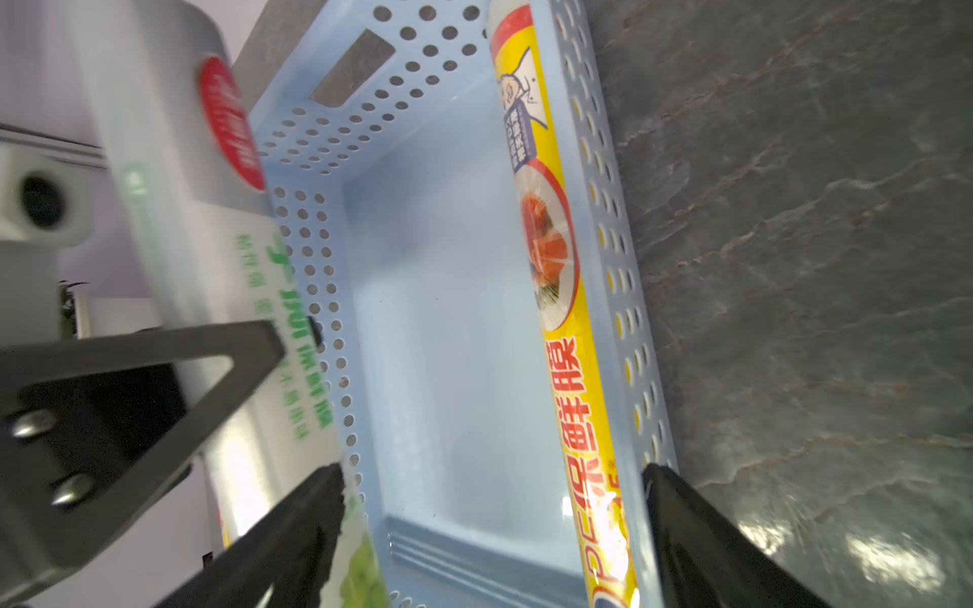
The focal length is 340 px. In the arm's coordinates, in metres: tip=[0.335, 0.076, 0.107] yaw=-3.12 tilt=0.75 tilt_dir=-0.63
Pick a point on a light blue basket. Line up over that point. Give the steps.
Light blue basket: at (390, 176)
Where the gripper would land: (602, 400)
Offset right in the picture ≈ -0.163 m
Offset up in the picture ≈ 0.130 m
Picture right, in the arm's axes = (cos(yaw), sin(yaw)) = (cos(-3.12), sin(-3.12)) = (-1.000, -0.022)
Picture up, in the arm's axes = (-sin(yaw), cos(yaw)) = (0.022, -1.000)
Move = offset right × picture right + offset up × picture up = -0.163 × (-1.000, -0.022) + 0.130 × (0.022, -1.000) = (0.166, -0.126) m
New position = tip + move = (0.335, 0.076) + (0.166, -0.126) = (0.501, -0.050) m
Distance to move = √(0.166² + (-0.126)²) = 0.208 m
Lined up before the move (within 0.02 m)? 0.208 ≥ 0.02, so no
